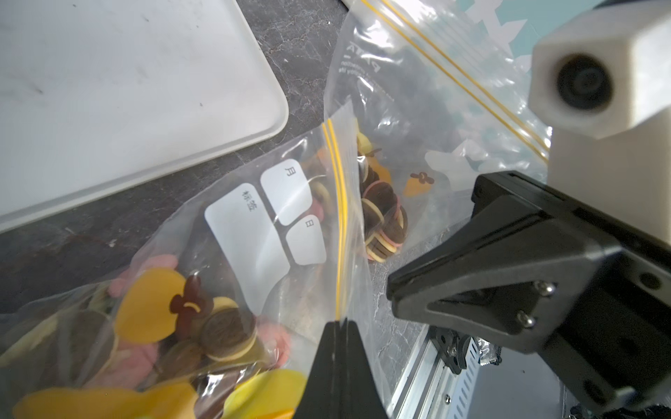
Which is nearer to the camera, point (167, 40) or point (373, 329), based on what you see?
point (167, 40)

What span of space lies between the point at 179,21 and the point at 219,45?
0.102ft

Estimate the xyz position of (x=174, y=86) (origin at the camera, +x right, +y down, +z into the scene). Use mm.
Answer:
(-128, -85, 183)

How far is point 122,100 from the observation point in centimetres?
16.1

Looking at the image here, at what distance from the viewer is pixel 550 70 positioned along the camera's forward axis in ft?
0.28

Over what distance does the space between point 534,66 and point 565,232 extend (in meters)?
0.06

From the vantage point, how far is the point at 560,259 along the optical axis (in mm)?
91

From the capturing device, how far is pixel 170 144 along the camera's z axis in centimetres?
17.2

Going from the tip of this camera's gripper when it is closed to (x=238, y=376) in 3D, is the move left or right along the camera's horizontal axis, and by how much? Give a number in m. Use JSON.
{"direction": "left", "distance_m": 0.051}

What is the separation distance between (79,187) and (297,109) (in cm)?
18.1

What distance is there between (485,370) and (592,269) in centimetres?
35.8

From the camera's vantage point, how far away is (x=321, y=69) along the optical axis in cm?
29.2

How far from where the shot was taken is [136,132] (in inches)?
6.37

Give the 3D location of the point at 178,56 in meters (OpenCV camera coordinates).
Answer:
(-0.130, -0.111, 0.189)

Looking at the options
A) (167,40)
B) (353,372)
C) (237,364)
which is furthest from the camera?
(167,40)

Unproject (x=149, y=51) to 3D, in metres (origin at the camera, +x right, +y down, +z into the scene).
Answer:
(-0.144, -0.107, 0.177)

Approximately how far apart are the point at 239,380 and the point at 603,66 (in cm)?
18.6

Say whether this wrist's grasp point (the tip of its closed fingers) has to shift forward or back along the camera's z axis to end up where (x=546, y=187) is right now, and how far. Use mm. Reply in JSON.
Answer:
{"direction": "forward", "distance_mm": 33}

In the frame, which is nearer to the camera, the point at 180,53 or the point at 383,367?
the point at 180,53

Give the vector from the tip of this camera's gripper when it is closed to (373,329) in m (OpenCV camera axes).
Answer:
(0.036, 0.075, 0.154)

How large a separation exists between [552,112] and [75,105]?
0.831ft

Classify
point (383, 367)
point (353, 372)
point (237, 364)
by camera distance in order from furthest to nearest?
point (383, 367), point (237, 364), point (353, 372)

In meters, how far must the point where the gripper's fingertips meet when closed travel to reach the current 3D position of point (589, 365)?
0.11

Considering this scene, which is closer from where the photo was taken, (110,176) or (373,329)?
(110,176)

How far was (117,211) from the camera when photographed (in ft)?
0.49

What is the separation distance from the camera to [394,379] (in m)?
0.25

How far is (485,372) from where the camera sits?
1.160ft
